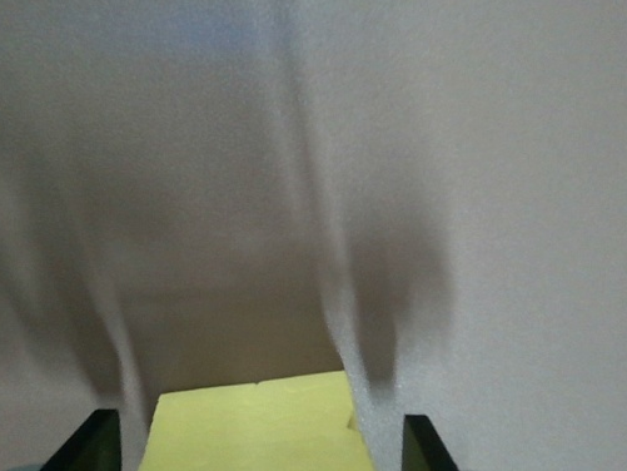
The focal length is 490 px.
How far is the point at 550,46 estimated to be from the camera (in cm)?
14.1

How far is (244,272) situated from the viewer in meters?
0.149

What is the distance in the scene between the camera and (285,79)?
137mm

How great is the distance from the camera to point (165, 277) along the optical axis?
14.7 cm

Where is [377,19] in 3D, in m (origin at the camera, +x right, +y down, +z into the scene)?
(0.017, -0.059, 0.135)

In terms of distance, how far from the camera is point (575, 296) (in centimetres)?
16.0

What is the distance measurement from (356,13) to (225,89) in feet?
0.134

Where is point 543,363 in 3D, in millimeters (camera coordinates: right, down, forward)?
(78, 44, 165)

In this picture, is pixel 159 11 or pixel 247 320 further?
pixel 247 320

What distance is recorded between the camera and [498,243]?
6.04 inches

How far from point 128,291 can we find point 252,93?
0.070m

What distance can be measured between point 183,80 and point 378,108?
0.055 meters

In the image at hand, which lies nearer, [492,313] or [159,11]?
[159,11]

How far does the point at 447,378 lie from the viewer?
163 millimetres

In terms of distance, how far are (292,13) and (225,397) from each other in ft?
0.376

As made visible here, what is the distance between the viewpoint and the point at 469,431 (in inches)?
6.67

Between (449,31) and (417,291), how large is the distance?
76 mm

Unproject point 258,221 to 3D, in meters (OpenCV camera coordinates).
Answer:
(-0.017, -0.004, 0.145)

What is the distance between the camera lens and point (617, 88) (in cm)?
14.5

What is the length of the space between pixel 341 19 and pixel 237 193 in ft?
0.183

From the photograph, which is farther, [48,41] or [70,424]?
[70,424]
